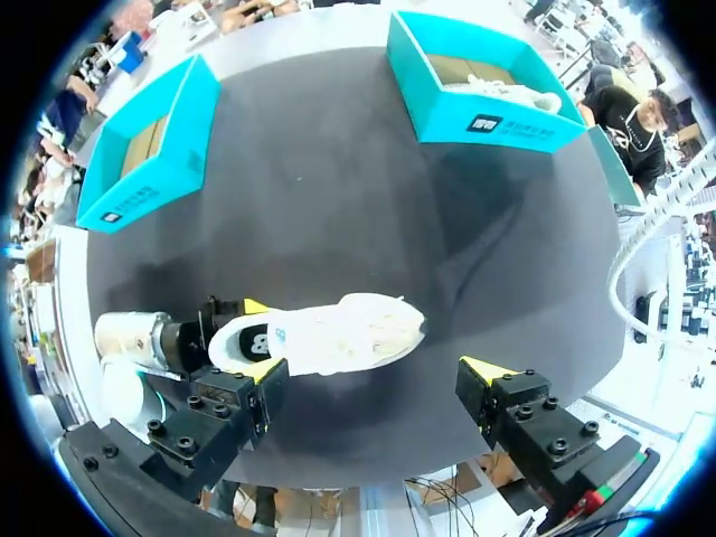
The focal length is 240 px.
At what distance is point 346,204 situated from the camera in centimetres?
35.7

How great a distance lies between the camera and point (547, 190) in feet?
1.285

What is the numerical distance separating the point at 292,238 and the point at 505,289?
371 millimetres

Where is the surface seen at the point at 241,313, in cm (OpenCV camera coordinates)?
(-18.9, 5.5, 29.3)

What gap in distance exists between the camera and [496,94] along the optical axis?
0.286 metres

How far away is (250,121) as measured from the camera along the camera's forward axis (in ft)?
1.134

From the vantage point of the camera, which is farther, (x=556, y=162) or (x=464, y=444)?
(x=556, y=162)

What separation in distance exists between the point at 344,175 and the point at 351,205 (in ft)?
0.181

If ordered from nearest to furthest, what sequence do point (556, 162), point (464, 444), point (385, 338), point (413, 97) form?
point (385, 338)
point (413, 97)
point (464, 444)
point (556, 162)

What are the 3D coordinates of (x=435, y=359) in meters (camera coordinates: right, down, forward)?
(0.101, 0.139, 0.361)

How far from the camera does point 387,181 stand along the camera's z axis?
363mm

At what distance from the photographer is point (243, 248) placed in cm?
34.1

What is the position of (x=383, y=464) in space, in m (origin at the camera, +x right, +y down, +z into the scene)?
(0.017, 0.367, 0.347)

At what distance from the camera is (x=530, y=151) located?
0.392 m

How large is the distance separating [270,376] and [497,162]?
0.490 metres

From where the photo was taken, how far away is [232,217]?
0.341 meters

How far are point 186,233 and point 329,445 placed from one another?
1.552ft

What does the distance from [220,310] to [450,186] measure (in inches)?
16.53

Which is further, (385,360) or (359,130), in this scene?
(359,130)

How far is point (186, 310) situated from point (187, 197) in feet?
0.711

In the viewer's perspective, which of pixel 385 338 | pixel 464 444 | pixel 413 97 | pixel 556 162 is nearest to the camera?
pixel 385 338

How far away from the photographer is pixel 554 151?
1.271 feet
